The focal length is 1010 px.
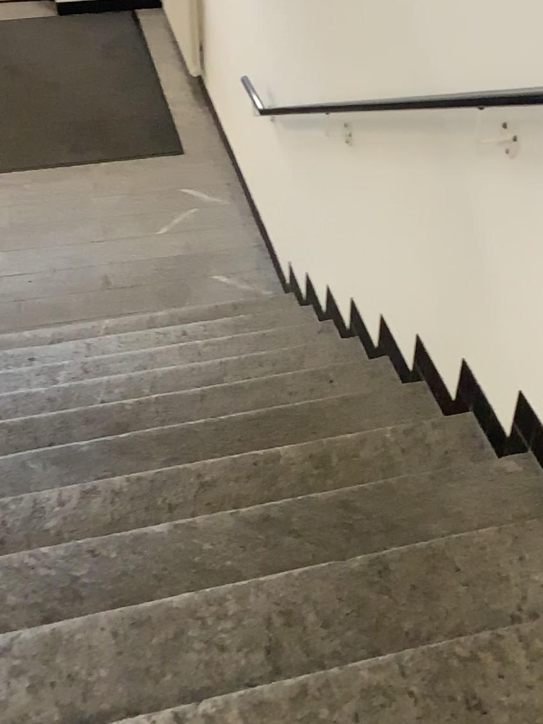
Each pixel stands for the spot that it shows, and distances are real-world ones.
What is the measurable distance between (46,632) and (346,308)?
2168 mm

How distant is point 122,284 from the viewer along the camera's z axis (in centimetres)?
475

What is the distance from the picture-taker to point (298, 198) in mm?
4251

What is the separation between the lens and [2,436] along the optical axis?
9.67 feet

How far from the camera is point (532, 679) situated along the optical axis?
1488mm

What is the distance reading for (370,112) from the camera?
3149mm

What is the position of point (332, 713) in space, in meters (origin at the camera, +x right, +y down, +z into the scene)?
(0.09, 0.50, 1.46)

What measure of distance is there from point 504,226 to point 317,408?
0.86 meters

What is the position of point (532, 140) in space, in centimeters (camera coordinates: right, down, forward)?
(55, -46, 209)

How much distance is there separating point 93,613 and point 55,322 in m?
2.65

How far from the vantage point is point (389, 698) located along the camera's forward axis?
147 centimetres

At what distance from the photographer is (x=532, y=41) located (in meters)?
2.00

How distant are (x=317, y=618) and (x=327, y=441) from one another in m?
0.90

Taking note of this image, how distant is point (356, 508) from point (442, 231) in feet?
2.93

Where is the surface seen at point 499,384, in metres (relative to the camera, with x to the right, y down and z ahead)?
(0.57, 0.06, 2.49)

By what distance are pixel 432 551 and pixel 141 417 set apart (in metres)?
1.29

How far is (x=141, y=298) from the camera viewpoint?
4577 millimetres

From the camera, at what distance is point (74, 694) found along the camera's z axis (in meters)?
1.65
